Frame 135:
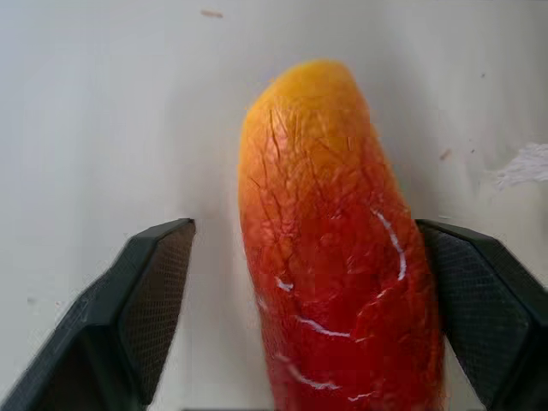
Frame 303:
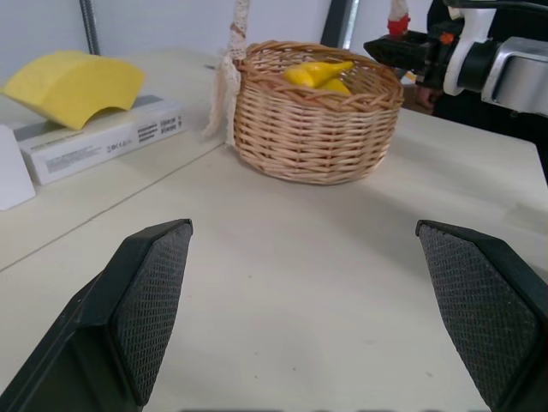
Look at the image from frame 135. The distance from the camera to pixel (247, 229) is 8.2 cm.
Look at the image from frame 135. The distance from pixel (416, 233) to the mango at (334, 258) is 2.2 cm.
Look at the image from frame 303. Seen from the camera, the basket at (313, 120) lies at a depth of 32.7 cm.
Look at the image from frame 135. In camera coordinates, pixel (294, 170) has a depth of 7.7 cm.
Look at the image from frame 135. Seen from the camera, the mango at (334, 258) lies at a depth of 7.3 cm.
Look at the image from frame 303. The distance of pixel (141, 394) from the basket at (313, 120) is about 29.4 cm.
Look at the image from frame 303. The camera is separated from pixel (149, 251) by 7.3 cm.
